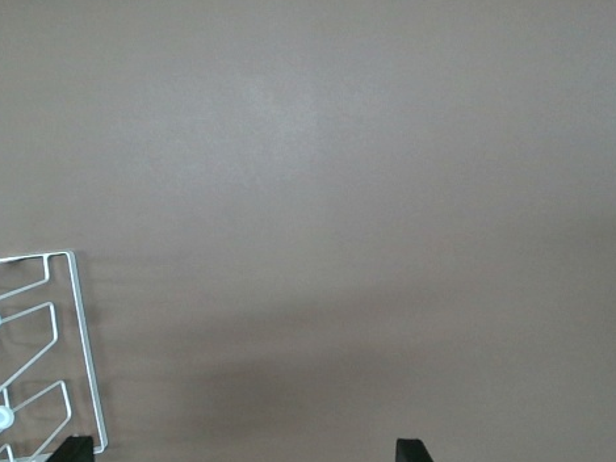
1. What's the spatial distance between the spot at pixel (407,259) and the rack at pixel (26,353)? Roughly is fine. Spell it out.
Forty-four centimetres
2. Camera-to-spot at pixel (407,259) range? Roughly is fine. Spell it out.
Fifty-six centimetres
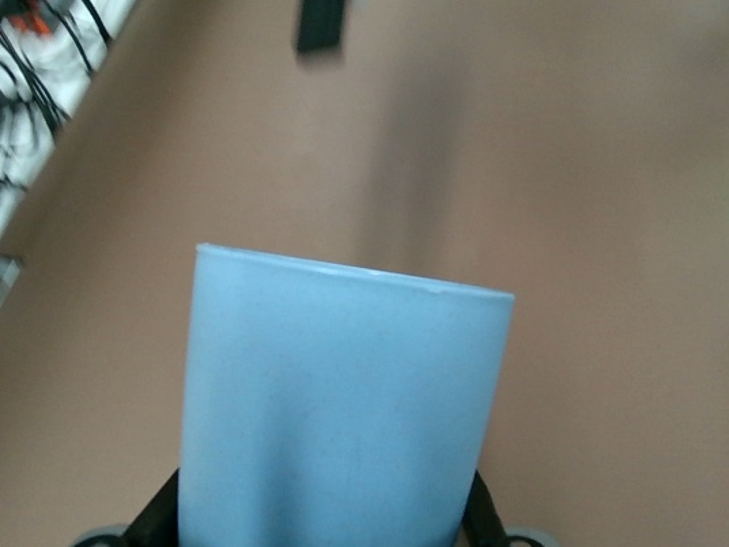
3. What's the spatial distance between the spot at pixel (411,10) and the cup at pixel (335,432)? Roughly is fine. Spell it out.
Seventy-five centimetres
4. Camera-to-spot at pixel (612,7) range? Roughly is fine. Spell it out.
Seventy-six centimetres
